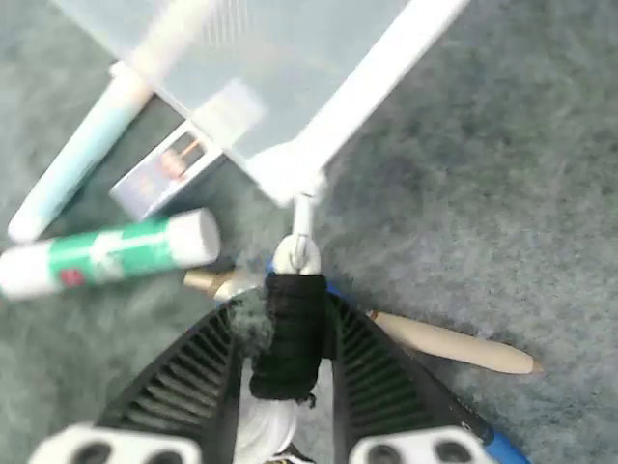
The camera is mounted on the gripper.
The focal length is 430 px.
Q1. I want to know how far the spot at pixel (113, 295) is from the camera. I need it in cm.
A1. 18.5 centimeters.

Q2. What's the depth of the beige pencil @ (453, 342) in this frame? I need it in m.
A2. 0.170 meters.

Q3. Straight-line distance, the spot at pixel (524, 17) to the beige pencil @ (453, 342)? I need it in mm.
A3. 118 millimeters.

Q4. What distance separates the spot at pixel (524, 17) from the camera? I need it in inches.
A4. 5.7 inches.

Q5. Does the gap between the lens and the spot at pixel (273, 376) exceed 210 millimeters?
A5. No.

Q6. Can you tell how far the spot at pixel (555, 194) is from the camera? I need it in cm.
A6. 15.8 centimeters.

